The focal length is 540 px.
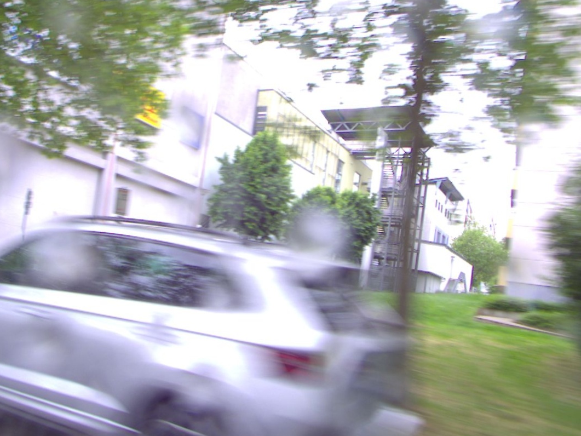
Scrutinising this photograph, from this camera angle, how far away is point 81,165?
24.0 metres

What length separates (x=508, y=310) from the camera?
25.3 meters

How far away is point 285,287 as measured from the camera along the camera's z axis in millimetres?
2799

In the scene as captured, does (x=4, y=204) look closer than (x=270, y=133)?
No

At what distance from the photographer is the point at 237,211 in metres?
31.0

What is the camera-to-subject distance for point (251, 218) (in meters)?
29.8

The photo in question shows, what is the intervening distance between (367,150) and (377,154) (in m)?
0.29

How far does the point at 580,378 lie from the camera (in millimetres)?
10571

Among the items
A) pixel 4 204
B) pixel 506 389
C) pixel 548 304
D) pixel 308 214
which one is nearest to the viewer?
pixel 506 389

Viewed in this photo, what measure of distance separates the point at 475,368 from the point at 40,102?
1353 centimetres

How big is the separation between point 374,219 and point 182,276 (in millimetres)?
43197

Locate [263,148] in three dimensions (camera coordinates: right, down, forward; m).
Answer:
(-1.65, -3.78, 30.97)

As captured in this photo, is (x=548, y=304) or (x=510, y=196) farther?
(x=510, y=196)

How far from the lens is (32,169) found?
21.7 m

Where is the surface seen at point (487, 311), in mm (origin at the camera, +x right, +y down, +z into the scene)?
(8903, 4131, 25582)

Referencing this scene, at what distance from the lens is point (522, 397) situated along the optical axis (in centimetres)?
774

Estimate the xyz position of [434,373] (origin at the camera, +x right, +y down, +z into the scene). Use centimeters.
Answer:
(222, 233, 856)

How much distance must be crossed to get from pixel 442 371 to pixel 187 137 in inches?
933

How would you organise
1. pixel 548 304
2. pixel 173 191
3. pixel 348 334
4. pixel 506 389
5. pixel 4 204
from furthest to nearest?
pixel 173 191 → pixel 548 304 → pixel 4 204 → pixel 506 389 → pixel 348 334

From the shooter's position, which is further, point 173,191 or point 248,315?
point 173,191

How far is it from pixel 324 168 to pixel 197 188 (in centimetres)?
2151

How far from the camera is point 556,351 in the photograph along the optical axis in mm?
13252

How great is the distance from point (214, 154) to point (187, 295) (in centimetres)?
3112
